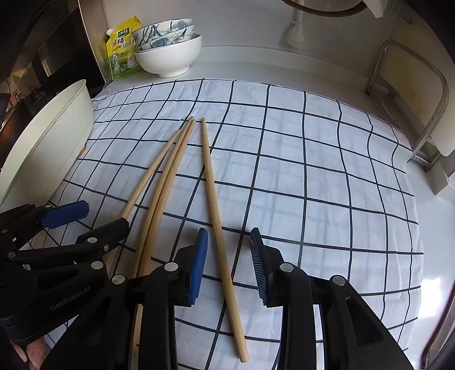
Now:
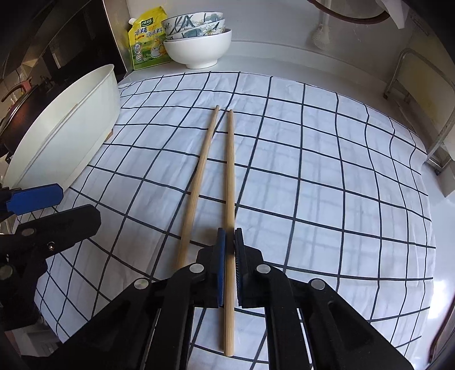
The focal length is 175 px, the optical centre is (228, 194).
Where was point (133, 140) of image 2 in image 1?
[101, 155]
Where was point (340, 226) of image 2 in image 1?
[297, 239]
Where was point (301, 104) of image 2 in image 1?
[265, 106]
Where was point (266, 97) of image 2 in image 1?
[228, 102]
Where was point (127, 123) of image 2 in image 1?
[98, 138]
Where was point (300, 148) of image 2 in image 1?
[257, 154]
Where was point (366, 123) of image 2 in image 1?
[338, 121]
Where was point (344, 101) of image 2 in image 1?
[312, 99]
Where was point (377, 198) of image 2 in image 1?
[348, 204]
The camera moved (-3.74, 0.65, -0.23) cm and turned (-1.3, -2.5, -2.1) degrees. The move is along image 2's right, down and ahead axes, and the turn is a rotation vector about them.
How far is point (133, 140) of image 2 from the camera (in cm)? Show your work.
In image 1: (101, 155)
Lens distortion: too large to triangulate
Depth by eye: about 18.9 cm
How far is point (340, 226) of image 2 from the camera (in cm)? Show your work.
In image 1: (297, 239)
Lens distortion: too large to triangulate
Depth by eye: about 12.5 cm
